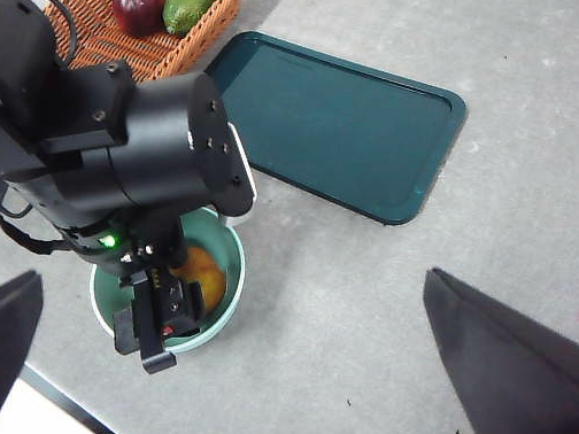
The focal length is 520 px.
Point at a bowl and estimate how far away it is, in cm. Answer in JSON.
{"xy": [226, 268], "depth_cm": 41.3}
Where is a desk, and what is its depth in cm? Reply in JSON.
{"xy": [546, 61], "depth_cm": 53.2}
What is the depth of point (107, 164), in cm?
23.9
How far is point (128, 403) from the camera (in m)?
0.40
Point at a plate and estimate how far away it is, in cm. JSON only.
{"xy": [339, 122], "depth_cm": 51.9}
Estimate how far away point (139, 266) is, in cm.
31.9
